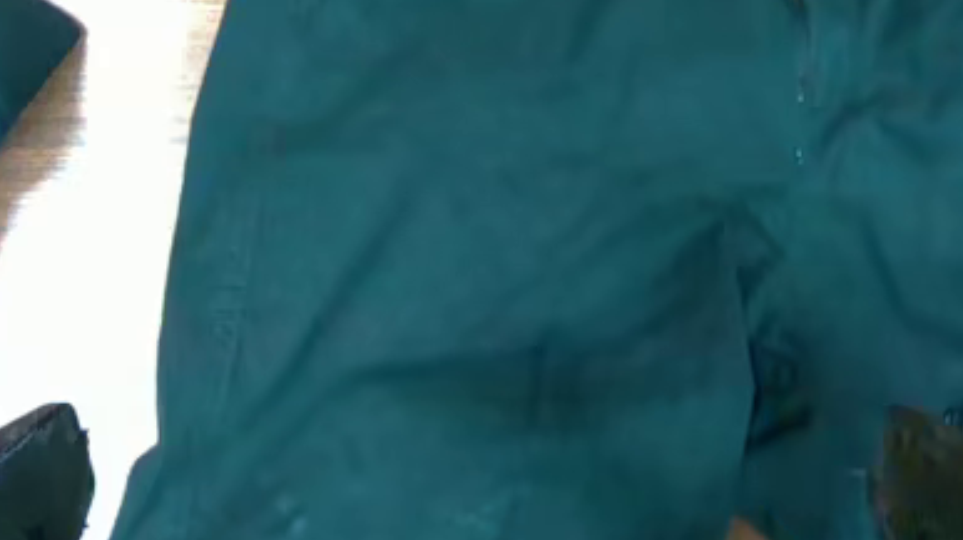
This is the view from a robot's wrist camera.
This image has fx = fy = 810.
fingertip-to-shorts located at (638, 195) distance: 32 cm.
